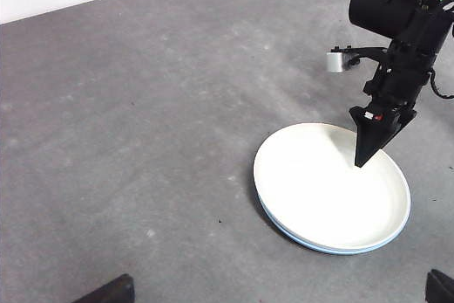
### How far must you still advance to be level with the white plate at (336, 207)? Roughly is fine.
14 inches

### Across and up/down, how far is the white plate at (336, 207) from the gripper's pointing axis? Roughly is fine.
right: 3 inches, down: 5 inches

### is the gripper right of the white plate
no

